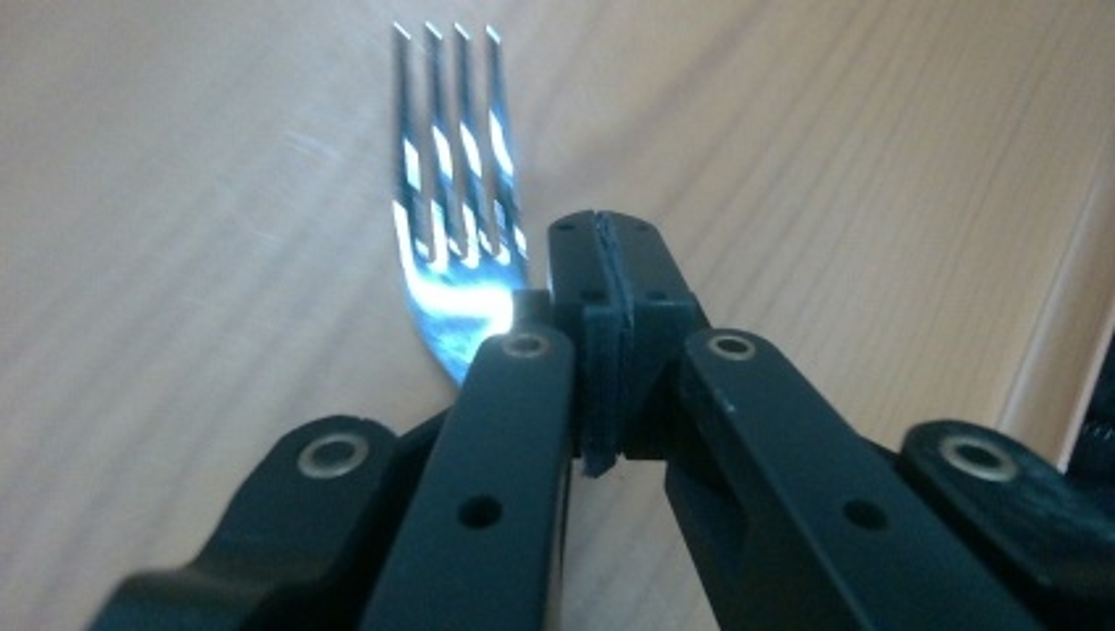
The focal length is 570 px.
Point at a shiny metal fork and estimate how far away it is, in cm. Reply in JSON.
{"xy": [461, 243], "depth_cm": 11.6}
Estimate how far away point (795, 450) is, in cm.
6.1
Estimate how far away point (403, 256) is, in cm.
11.2
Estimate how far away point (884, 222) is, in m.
0.148
